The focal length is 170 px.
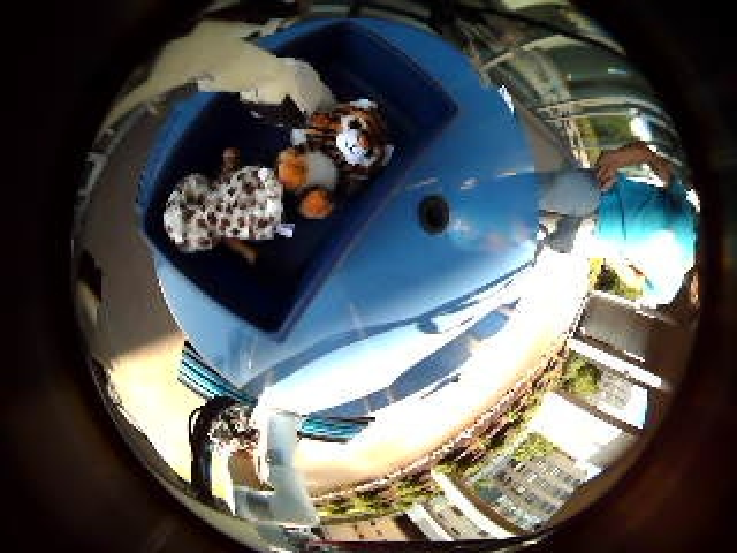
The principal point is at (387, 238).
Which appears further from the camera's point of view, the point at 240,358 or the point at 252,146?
the point at 240,358

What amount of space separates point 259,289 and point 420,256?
27.4 centimetres

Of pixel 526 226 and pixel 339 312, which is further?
pixel 526 226

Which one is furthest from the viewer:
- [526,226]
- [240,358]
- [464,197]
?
[526,226]

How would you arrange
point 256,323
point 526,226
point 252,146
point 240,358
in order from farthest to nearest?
point 526,226 → point 240,358 → point 252,146 → point 256,323

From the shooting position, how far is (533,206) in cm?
47.7

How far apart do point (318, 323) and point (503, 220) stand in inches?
20.05

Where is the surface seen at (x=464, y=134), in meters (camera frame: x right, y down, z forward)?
(0.184, -0.275, 0.321)

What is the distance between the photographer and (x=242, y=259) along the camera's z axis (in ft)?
0.697

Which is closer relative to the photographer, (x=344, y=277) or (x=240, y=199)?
(x=240, y=199)

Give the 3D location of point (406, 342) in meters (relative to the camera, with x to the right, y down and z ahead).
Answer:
(0.050, 0.191, 0.356)

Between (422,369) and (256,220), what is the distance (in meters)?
0.483

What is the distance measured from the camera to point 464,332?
1.420 feet

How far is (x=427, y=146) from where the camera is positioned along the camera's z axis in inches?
7.20

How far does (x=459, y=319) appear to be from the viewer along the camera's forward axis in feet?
1.347

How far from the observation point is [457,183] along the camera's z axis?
0.333 metres

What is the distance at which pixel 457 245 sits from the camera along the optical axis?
359mm

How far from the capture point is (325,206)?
18.0 centimetres

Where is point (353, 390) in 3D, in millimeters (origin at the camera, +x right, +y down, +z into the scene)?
(-69, 309, 330)

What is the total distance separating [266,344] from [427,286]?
0.324m

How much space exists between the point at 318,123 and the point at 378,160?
0.092 meters

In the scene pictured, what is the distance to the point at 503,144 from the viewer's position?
37.5 centimetres

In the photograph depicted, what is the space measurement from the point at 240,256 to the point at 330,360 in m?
0.243
